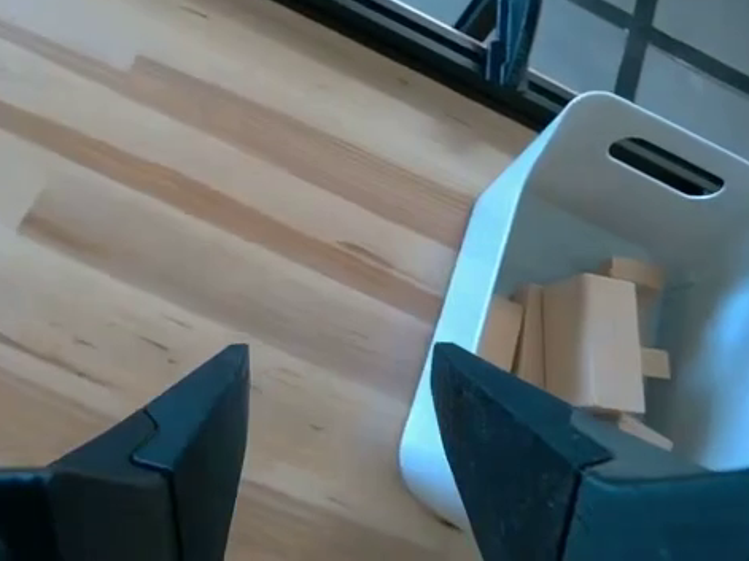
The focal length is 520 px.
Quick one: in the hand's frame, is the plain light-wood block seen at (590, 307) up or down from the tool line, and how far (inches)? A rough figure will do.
Down: 2 inches.

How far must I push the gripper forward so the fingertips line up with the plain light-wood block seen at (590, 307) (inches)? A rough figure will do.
5 inches.

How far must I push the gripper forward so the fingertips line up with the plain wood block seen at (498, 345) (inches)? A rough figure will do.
5 inches.

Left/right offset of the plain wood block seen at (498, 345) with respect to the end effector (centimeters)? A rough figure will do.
Right: 9 centimeters.

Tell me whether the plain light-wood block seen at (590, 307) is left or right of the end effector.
Right.

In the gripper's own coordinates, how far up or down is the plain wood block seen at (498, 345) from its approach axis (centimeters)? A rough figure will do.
Down: 7 centimeters.

